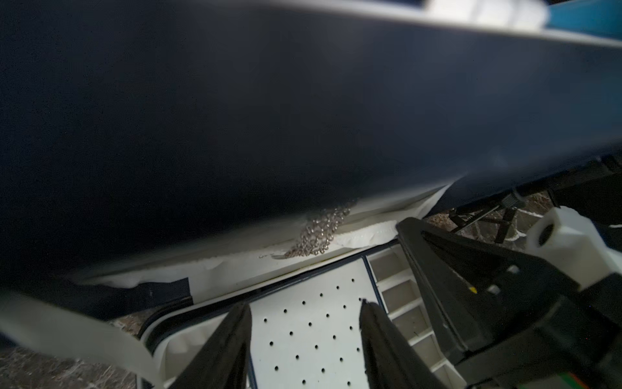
the point at (439, 333) depth value (mm) = 119
which farther the point at (345, 302) or the point at (546, 339) = point at (345, 302)
the point at (483, 222) z distance from camera (mm) = 340
the point at (539, 338) range from camera (mm) = 84
farther one between the point at (379, 333) and the point at (458, 370) = point at (458, 370)
est. distance the point at (439, 333) to the point at (539, 338) (mm) = 44
